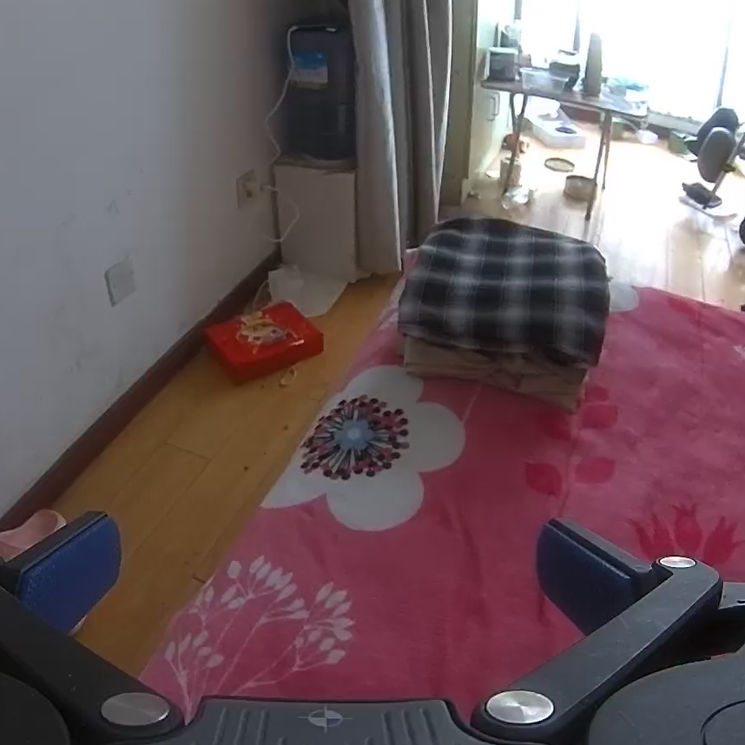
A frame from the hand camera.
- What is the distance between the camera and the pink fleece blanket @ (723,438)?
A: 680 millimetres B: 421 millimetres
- A
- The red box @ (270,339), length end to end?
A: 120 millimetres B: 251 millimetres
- B
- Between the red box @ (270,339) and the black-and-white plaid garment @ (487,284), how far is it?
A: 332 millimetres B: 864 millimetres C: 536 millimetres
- B
